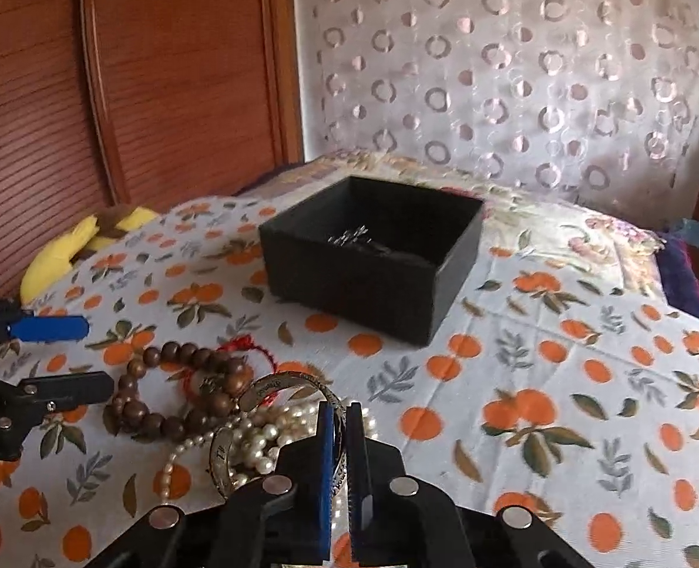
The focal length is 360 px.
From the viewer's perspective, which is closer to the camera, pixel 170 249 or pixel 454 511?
pixel 454 511

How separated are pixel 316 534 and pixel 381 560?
0.016 metres

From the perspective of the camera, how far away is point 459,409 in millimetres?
178

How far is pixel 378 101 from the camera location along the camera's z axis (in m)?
1.997

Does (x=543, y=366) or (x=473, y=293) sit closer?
(x=543, y=366)

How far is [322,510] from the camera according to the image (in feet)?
0.224

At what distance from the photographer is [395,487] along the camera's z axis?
0.237 ft

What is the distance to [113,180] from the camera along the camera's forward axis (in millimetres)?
767

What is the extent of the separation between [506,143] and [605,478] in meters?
2.019

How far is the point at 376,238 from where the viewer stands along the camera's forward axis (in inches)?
13.15

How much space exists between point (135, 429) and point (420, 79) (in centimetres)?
213.8

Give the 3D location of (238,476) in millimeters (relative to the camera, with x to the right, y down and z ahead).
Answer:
(-51, 87, 143)

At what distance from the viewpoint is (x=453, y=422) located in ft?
0.563

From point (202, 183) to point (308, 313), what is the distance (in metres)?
0.988

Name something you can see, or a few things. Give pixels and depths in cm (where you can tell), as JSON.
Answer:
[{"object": "pearl necklace", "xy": [259, 440]}, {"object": "bed", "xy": [606, 410], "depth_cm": 16.6}]

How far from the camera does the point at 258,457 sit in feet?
0.476

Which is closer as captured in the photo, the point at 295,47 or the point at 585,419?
the point at 585,419

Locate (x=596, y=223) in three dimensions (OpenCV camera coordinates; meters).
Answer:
(0.841, -0.231, 1.018)
